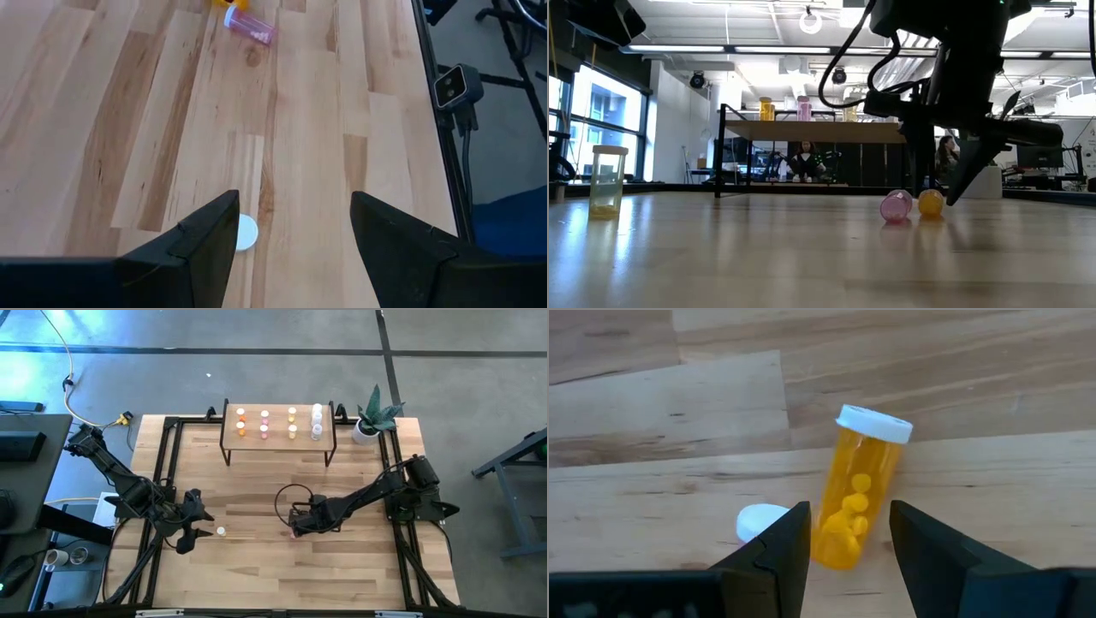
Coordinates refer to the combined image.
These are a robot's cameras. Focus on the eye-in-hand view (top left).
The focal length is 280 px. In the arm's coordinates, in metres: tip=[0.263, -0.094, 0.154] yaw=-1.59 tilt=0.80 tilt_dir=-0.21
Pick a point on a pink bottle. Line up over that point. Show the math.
Pink bottle: pixel (248, 27)
Going straight down, the gripper lands at: (252, 250)
Gap right in the image ≈ -0.014 m
Gap up in the image ≈ 0.278 m
Image right, in the arm's axes = (cos(yaw), sin(yaw)) = (cos(-1.59), sin(-1.59)) = (-0.019, -1.000)
Image up, in the arm's axes = (-sin(yaw), cos(yaw)) = (1.000, -0.019)
Move = gap right * image right + gap up * image up = -0.014 * (-0.019, -1.000) + 0.278 * (1.000, -0.019) = (0.278, 0.009) m
Goal = tip + move = (0.263, -0.094) + (0.278, 0.009) = (0.541, -0.085) m
Length of the move = sqrt(0.278^2 + 0.009^2) = 0.278 m
Lined up before moving (within 0.02 m)? 0.278 >= 0.02, so no
